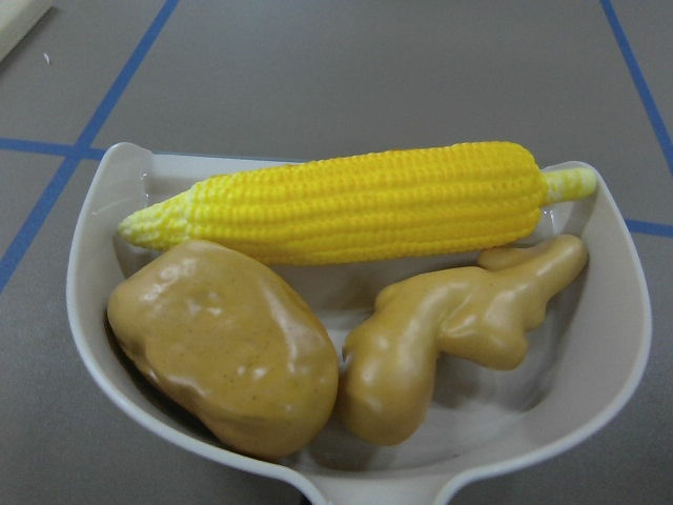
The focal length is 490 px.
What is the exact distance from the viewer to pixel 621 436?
0.227 meters

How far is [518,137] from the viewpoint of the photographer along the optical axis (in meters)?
0.347

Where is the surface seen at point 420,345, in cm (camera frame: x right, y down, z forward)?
(3.3, 3.6, 19.7)

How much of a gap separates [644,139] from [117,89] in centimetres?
38.3

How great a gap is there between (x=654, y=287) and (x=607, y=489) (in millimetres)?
124

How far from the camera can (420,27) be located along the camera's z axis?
424 millimetres

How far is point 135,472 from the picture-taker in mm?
206

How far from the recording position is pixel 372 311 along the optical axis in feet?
0.809

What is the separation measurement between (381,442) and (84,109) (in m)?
0.296

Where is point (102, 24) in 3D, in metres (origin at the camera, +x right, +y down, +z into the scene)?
(-0.191, -0.188, 0.398)

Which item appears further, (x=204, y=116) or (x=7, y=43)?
(x=7, y=43)

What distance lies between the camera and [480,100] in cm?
36.9

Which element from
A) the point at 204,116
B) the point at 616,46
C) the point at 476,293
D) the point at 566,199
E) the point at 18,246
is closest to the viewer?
the point at 476,293

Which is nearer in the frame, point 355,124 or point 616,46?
point 355,124

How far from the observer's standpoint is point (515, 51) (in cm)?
41.2

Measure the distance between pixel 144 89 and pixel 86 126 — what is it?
0.051m

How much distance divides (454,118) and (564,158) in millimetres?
80

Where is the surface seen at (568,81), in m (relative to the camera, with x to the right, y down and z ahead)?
(0.185, -0.139, 0.391)

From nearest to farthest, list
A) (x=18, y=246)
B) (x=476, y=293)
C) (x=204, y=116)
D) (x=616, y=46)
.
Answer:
(x=476, y=293) < (x=18, y=246) < (x=204, y=116) < (x=616, y=46)

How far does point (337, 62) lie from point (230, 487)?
311mm

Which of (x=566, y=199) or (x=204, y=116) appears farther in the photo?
(x=204, y=116)

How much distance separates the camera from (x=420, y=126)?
347 millimetres

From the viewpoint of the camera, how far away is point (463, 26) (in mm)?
430
